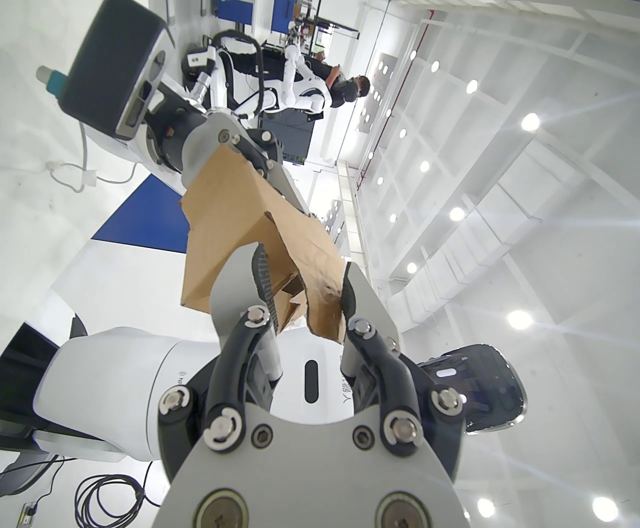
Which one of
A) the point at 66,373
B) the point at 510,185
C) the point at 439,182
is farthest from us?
the point at 439,182

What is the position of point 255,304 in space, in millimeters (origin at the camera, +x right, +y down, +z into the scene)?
(-22, 14, 95)

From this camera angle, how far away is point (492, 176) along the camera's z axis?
4448 mm

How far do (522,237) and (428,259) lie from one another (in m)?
2.05

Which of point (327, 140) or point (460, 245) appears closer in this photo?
point (460, 245)

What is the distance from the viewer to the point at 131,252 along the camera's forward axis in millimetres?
1664

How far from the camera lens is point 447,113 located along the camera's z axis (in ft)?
16.84

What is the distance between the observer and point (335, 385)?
1.274ft

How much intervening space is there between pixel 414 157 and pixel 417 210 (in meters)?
1.50

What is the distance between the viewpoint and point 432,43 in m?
5.63

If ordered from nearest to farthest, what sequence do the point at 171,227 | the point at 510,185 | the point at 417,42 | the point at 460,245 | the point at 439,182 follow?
the point at 171,227
the point at 510,185
the point at 460,245
the point at 439,182
the point at 417,42

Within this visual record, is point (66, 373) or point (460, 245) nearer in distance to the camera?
point (66, 373)

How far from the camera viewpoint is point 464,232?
14.409ft

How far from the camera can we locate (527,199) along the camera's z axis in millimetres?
3429

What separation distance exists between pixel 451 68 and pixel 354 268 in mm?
7406

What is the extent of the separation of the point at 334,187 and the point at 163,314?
22.853 feet

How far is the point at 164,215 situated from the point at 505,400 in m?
1.32

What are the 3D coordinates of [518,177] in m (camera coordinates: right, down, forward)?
(3.267, -1.465, 3.600)

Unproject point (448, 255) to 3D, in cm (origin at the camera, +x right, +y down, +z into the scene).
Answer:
(268.5, -28.4, 463.3)

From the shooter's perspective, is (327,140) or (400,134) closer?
(400,134)

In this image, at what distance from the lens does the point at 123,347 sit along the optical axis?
16.11 inches

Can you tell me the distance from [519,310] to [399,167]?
465.2 centimetres

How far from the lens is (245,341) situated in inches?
3.22
